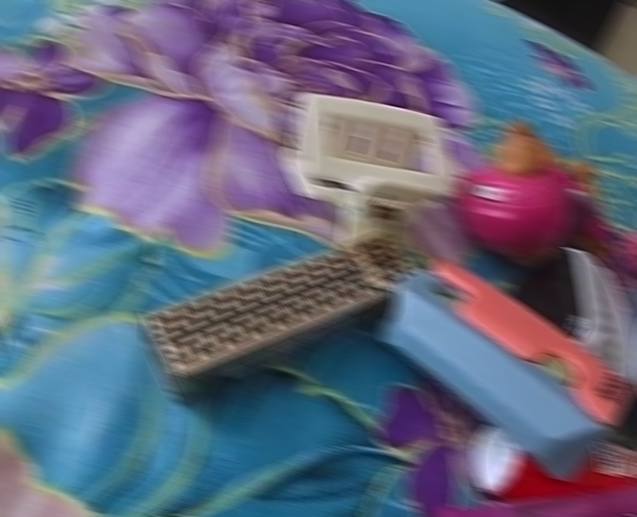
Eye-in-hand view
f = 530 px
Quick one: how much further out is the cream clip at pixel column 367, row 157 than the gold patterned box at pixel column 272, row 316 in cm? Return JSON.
{"result_cm": 3.6}
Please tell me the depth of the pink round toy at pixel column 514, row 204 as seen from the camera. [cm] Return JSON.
{"result_cm": 17.1}
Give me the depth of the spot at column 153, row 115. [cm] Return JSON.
{"result_cm": 19.5}
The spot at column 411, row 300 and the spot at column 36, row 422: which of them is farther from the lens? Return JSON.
{"result": "spot at column 411, row 300"}
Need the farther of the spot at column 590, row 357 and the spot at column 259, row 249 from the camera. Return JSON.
{"result": "spot at column 259, row 249"}
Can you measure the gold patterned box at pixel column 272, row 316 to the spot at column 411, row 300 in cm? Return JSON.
{"result_cm": 3.7}
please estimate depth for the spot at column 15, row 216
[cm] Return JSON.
{"result_cm": 15.2}
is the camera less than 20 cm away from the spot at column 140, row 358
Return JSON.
{"result": true}
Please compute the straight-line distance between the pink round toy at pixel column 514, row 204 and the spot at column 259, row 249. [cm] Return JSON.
{"result_cm": 8.7}
